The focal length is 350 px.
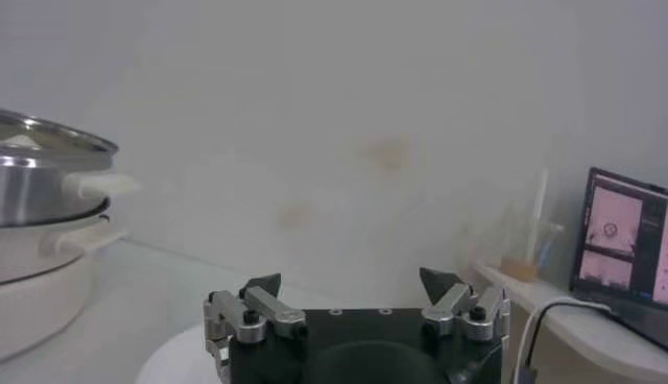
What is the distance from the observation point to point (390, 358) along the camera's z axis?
0.421 feet

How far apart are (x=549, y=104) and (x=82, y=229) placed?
81.7 centimetres

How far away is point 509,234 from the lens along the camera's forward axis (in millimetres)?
716

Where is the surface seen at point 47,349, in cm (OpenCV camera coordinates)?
(-32.1, 16.7, 37.8)

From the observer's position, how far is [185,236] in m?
0.716

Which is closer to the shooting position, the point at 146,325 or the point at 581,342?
the point at 581,342

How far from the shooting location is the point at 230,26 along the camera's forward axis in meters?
0.667

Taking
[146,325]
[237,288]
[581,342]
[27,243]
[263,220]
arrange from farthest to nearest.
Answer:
[263,220] → [237,288] → [146,325] → [581,342] → [27,243]

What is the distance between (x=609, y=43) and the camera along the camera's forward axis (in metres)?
0.691

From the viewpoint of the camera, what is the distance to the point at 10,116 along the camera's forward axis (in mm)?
476

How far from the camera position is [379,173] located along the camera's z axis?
713mm

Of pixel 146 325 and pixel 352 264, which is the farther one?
pixel 352 264

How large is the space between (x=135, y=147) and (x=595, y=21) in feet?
3.153

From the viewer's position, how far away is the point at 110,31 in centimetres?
66.4

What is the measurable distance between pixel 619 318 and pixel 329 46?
68.7cm

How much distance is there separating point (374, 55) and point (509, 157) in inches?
13.72

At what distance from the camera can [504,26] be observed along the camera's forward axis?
2.220ft

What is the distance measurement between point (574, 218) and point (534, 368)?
402 mm

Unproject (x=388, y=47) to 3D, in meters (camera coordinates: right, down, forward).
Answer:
(0.103, -0.297, 0.676)

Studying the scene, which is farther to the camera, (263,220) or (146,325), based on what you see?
(263,220)

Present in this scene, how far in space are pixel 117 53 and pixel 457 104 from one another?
683 mm

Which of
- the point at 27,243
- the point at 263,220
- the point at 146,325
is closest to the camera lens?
the point at 27,243

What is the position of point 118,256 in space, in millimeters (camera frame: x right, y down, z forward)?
(-404, 107, 631)
